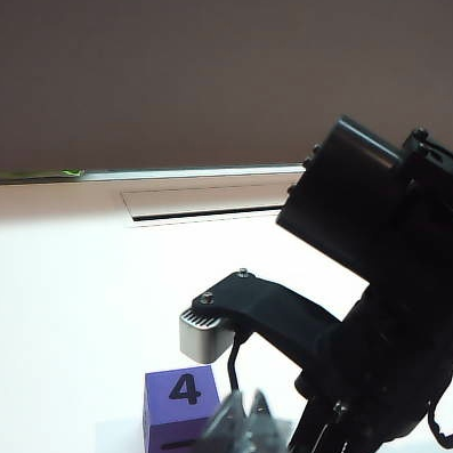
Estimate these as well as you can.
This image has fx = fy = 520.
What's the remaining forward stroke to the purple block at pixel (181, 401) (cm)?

19.6cm.

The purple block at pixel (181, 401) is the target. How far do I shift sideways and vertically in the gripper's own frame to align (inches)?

You'd move 3.0in left and 9.0in down.

